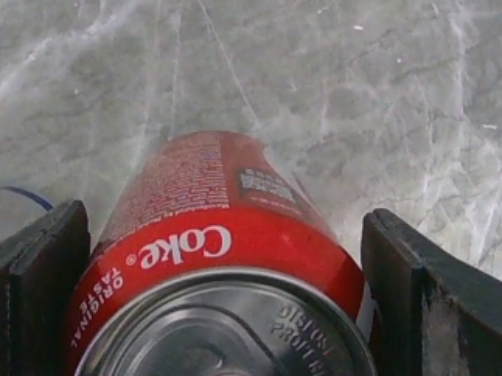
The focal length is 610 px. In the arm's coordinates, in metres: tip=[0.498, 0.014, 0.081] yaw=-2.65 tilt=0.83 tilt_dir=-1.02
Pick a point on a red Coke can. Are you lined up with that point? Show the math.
Red Coke can: pixel (213, 291)
Where the gripper would land if lowered vertically: (241, 213)
Error right in the picture ≈ -0.001 m
Error up in the picture ≈ -0.005 m
Picture right, in the arm's axes = (cos(yaw), sin(yaw)) = (cos(-2.65), sin(-2.65)) = (-0.882, -0.472)
Picture up, in the arm's axes = (-sin(yaw), cos(yaw)) = (0.472, -0.882)
Move = error right × picture right + error up × picture up = -0.001 × (-0.882, -0.472) + (-0.005) × (0.472, -0.882) = (-0.001, 0.005) m
New position = tip + move = (0.498, 0.014) + (-0.001, 0.005) = (0.497, 0.019) m
Length of the move = √((-0.001)² + 0.005²) = 0.005 m
Lined up (within 0.02 m)? 0.005 < 0.02, so yes
